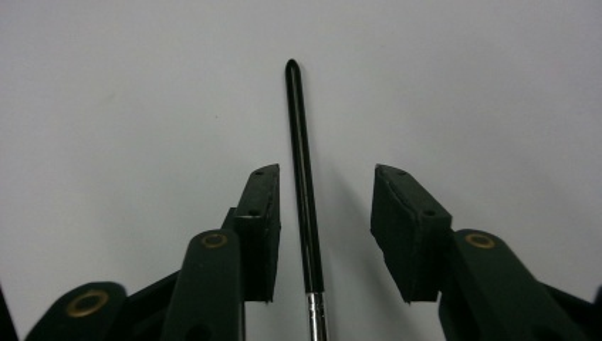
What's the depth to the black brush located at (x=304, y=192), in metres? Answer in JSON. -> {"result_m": 0.132}
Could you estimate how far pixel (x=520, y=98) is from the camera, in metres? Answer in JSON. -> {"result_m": 0.142}
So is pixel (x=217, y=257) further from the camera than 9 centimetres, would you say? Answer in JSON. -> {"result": false}
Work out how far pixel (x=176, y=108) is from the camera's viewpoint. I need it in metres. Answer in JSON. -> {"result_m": 0.147}
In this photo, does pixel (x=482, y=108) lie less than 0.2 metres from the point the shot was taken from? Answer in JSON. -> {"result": true}
